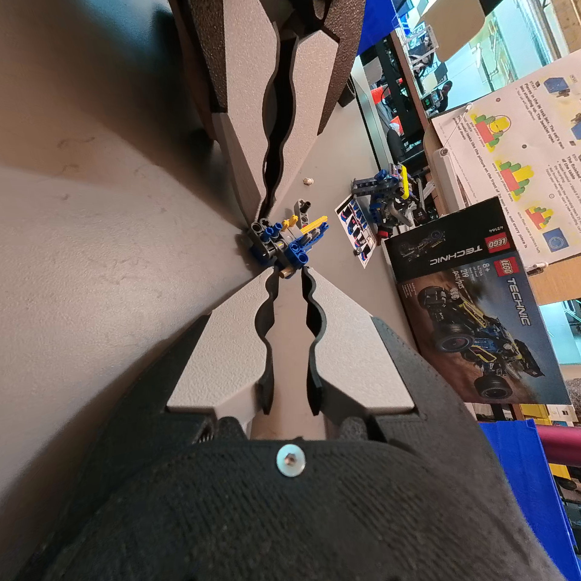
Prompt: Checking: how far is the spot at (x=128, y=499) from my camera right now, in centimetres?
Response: about 4.4 centimetres

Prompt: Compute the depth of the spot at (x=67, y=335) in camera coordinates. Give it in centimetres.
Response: about 8.2 centimetres

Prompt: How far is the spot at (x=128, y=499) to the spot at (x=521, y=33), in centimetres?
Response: about 720.9 centimetres

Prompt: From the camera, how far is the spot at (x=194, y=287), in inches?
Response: about 4.8 inches

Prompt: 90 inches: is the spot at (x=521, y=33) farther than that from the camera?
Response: yes

